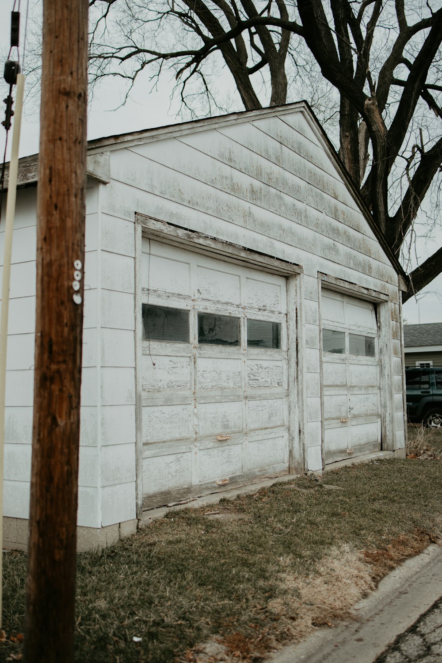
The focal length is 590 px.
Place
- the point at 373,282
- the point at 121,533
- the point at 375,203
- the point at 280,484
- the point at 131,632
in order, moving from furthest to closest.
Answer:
the point at 375,203 → the point at 373,282 → the point at 280,484 → the point at 121,533 → the point at 131,632

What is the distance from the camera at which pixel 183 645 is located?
3.16m

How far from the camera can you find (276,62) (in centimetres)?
1703

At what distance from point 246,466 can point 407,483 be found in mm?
2246

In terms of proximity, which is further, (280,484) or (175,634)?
(280,484)

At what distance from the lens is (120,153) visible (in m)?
5.32

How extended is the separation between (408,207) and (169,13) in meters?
8.84

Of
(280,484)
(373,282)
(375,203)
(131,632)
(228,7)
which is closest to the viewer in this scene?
(131,632)

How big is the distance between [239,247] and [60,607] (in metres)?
4.75

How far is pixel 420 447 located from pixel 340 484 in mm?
4570

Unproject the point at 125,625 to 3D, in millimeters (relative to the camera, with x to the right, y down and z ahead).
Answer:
(-537, 1647, 3311)

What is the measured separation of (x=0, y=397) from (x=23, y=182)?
2.34m

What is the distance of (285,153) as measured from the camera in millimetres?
7969

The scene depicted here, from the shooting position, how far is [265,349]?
7.39 m

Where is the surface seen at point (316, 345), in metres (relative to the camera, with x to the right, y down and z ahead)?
(1.31, 0.20, 8.10)

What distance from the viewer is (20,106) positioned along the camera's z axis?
10.3 feet

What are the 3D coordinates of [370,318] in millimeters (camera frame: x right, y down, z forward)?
(2624, -222, 10383)

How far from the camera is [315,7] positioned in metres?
11.4

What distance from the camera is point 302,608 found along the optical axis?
375 cm

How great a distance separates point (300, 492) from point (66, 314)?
4.67m

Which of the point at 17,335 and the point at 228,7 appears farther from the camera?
the point at 228,7

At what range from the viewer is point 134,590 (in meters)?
3.76
